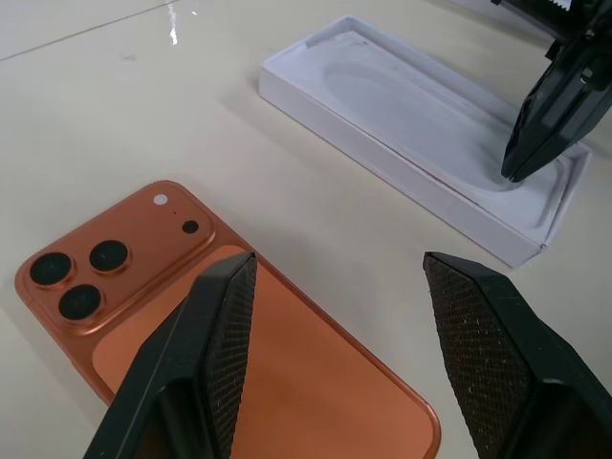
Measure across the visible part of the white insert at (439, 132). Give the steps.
Actual size: about 17.6 cm
Edges: (299, 47), (559, 205)
Apparent size = sqrt((559 - 299)^2 + (205 - 47)^2) = 304 px
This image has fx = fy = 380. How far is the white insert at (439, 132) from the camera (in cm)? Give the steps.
Distance = focal length * actual size / apparent size = 380 * 17.6 / 304 = 22.0 cm
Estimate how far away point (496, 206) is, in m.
0.187
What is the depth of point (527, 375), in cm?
5.8
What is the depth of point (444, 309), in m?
0.091
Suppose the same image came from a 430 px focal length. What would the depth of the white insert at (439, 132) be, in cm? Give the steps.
Distance = focal length * actual size / apparent size = 430 * 17.6 / 304 = 24.9 cm
